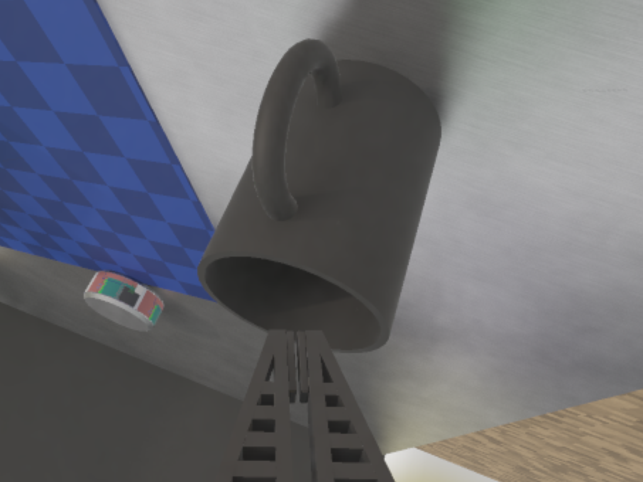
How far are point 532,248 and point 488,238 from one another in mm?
21

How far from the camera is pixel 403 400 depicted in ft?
1.830

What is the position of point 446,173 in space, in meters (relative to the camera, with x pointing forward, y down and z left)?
(0.239, -0.031, -0.057)

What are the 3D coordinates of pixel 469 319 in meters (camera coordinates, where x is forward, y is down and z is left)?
(0.353, 0.055, -0.100)

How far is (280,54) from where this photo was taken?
0.207 meters

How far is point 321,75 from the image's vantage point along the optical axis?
0.569ft

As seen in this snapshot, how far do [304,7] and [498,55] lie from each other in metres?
0.072

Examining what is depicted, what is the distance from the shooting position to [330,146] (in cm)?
17.5

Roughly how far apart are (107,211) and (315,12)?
10.57 inches

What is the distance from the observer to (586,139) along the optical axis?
0.668ft

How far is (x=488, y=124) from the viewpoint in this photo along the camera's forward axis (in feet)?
0.686

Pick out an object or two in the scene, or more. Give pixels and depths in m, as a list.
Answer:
- mug [335,204]: 0.164 m
- can [124,299]: 0.481 m

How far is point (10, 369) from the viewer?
825mm

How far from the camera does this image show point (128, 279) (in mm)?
490
